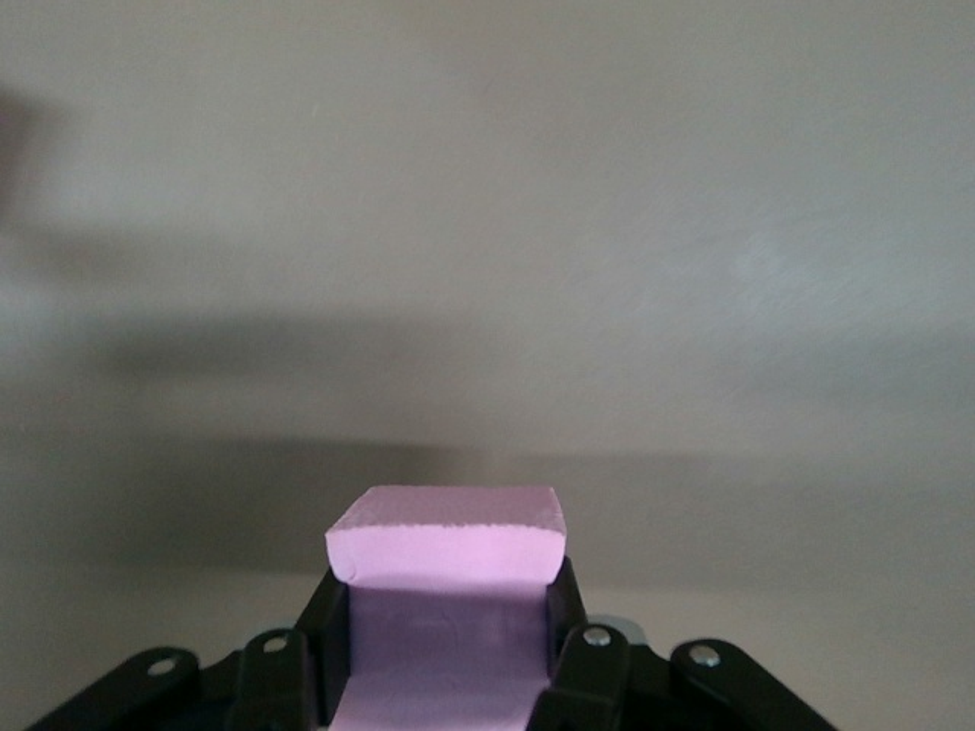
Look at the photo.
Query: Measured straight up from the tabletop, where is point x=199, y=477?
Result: 0.000 meters
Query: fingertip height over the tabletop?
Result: 0.116 meters
